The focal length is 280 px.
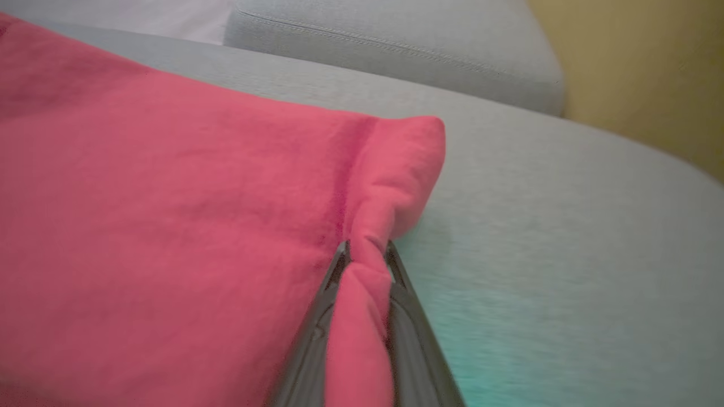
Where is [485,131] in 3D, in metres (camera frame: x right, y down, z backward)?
(0.090, -0.069, -0.202)

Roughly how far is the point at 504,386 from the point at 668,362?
0.086m

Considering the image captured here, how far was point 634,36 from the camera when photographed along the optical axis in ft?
1.126

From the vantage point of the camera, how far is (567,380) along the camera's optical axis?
107 millimetres

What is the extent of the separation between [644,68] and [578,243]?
0.365m

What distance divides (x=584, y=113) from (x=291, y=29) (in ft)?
1.493

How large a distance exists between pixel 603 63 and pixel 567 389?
0.496 metres

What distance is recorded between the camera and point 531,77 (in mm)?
398

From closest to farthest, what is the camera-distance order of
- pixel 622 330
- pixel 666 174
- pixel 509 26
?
pixel 622 330, pixel 666 174, pixel 509 26

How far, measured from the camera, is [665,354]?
119 millimetres

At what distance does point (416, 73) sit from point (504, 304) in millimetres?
375

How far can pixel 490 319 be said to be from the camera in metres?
0.116

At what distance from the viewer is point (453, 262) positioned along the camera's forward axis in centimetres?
12.9

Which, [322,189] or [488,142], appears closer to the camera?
[322,189]

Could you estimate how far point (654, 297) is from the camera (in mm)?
137

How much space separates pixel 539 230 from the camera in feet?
0.494

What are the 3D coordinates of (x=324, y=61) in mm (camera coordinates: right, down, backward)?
(-55, -241, -403)

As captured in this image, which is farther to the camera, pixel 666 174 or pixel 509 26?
pixel 509 26

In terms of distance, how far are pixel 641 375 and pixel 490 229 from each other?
88mm

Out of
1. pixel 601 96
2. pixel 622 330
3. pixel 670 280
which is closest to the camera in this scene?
pixel 622 330

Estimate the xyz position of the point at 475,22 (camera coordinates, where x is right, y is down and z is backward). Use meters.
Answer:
(0.176, -0.314, -0.421)

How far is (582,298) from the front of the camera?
0.425 ft
